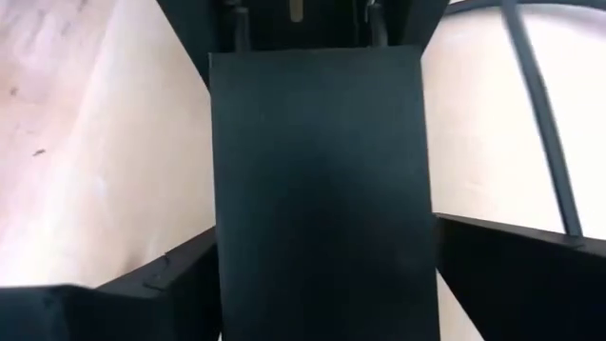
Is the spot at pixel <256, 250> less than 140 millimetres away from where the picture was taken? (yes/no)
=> yes
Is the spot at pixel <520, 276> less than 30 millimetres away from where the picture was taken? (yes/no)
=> no
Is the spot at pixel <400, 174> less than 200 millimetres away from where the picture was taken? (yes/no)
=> yes
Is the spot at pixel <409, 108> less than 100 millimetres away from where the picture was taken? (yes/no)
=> yes
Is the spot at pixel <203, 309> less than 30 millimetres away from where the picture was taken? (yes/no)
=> no
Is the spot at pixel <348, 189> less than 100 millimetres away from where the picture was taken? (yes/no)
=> yes
